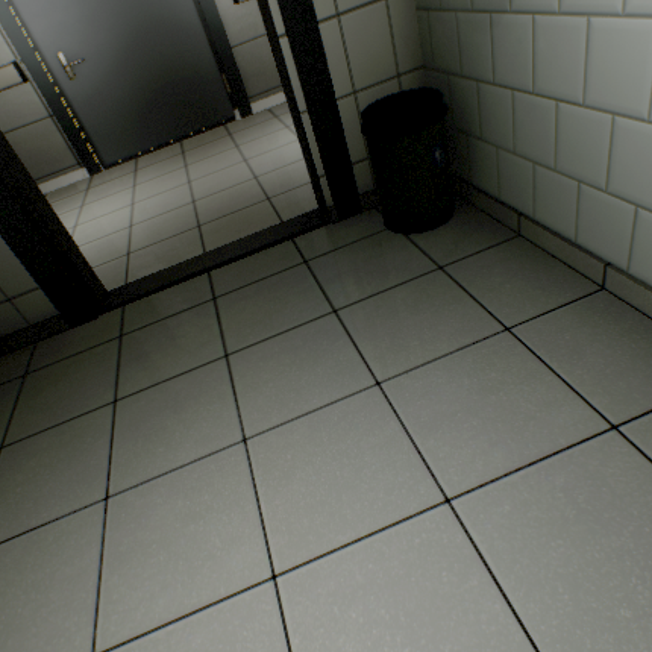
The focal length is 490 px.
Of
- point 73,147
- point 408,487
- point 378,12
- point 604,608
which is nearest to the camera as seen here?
point 604,608

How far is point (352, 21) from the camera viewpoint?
7.37 feet

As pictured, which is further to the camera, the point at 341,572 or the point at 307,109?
the point at 307,109

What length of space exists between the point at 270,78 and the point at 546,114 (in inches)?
164

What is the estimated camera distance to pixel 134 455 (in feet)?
5.71

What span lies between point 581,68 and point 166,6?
14.5 ft

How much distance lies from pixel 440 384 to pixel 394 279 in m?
0.67

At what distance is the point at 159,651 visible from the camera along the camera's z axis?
3.89 feet

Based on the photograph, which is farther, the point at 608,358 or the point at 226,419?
the point at 226,419

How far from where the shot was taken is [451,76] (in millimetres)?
2230

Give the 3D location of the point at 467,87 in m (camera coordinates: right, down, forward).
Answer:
(0.61, -1.03, 2.13)

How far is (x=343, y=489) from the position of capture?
1.41 meters

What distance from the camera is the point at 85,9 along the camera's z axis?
4.42 meters

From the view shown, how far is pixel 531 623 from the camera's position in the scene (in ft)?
3.39

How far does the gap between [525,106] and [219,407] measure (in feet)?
5.23

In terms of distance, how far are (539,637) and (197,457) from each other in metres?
1.11

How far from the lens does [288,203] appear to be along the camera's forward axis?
3.13 meters

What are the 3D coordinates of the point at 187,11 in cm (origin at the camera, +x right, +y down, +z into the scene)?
(-133, -299, 464)

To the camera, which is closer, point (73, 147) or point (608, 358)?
point (608, 358)

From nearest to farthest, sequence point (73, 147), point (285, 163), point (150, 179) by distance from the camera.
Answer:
point (285, 163)
point (150, 179)
point (73, 147)

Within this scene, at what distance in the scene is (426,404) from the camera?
5.15 feet

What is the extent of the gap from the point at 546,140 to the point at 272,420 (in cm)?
141

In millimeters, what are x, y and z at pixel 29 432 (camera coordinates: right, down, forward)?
(-1247, 451, 2005)
